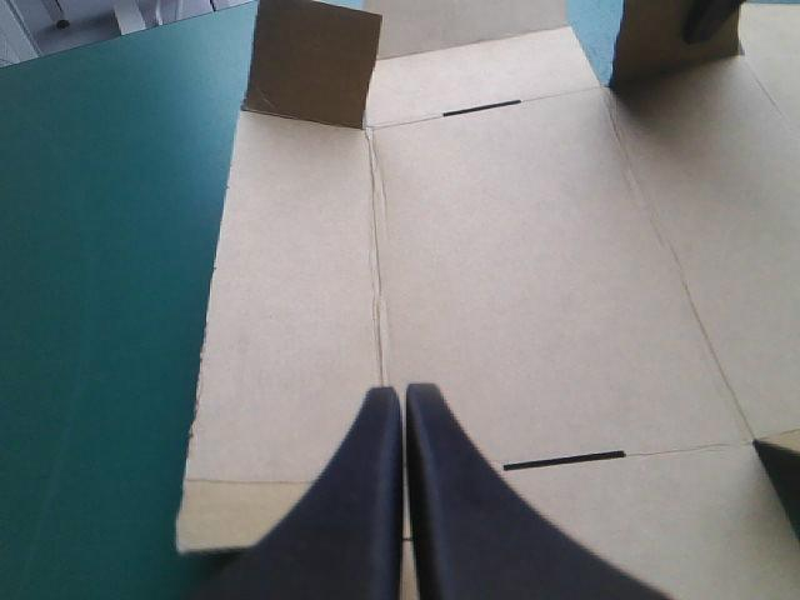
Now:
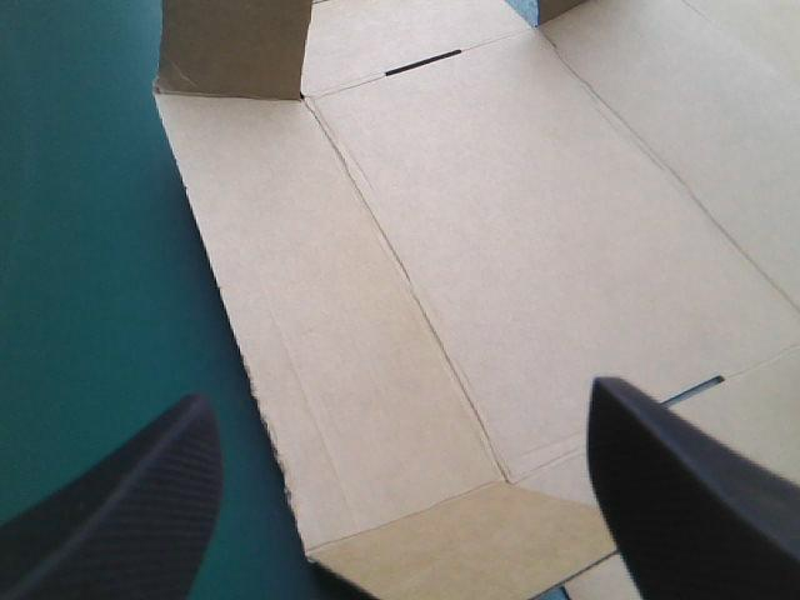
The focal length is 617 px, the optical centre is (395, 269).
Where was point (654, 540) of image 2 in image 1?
on the gripper
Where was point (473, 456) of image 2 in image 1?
hidden
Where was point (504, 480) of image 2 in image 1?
hidden
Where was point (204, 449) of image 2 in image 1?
on the gripper
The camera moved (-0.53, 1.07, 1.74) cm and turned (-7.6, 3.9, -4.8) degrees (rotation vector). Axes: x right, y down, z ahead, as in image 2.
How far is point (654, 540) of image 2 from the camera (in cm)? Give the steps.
Match in image 1: it moves with the camera, so can't triangulate
Depth by eye: about 9.5 cm
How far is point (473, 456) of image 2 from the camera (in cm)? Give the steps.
Match in image 1: hidden, so can't triangulate
Depth by eye: about 28.8 cm
